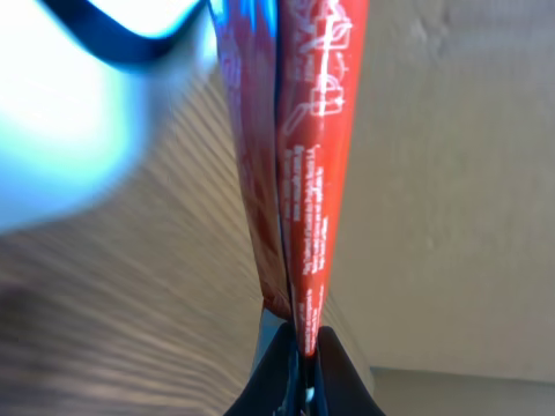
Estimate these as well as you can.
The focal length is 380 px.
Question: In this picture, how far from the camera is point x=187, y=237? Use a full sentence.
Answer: The camera sees point x=187, y=237 at a depth of 17.6 centimetres.

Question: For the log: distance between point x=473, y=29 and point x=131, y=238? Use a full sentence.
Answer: The distance of point x=473, y=29 from point x=131, y=238 is about 17.4 centimetres.

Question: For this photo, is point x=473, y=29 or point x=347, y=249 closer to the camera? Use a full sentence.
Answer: Of point x=473, y=29 and point x=347, y=249, the lower depth value goes to point x=473, y=29.

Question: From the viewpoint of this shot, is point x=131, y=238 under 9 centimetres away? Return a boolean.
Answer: False

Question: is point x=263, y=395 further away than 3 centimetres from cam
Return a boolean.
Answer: True

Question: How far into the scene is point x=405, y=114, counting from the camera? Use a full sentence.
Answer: Measured from the camera, point x=405, y=114 is 21.1 centimetres away.

